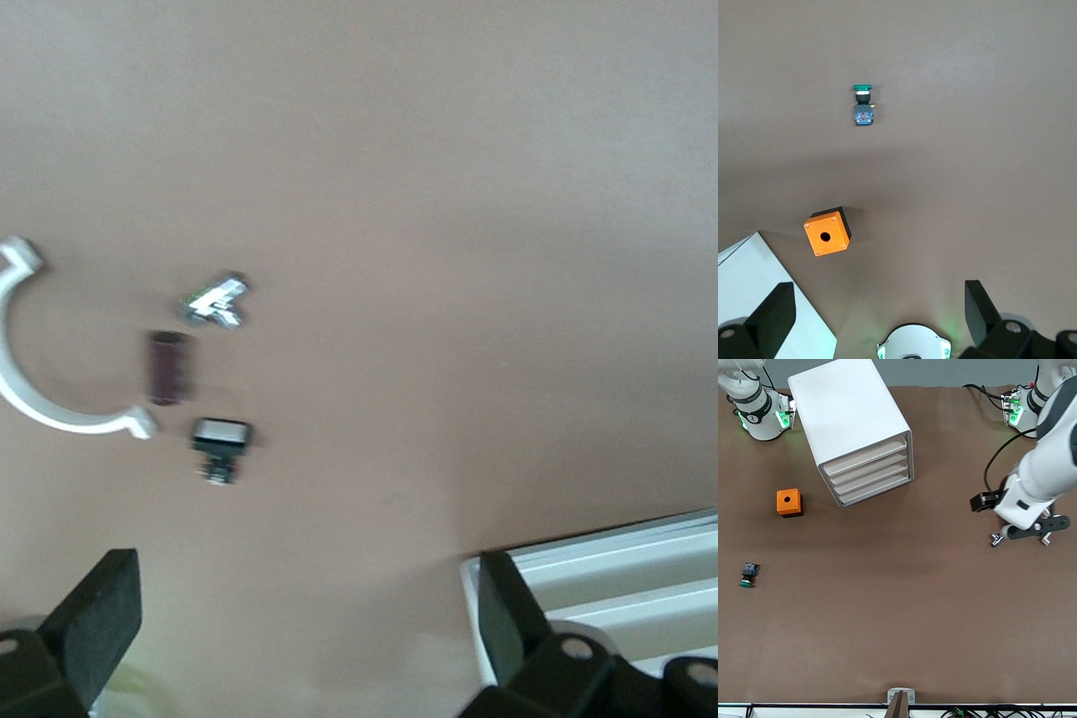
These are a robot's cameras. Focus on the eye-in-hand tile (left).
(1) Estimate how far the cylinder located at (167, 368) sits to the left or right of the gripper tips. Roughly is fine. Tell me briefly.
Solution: About 14 centimeters left.
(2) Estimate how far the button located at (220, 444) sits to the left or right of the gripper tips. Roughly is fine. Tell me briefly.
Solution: About 10 centimeters left.
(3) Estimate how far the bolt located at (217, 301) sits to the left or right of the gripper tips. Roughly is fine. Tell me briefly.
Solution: About 10 centimeters left.
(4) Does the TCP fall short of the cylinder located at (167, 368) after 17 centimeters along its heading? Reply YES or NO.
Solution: YES
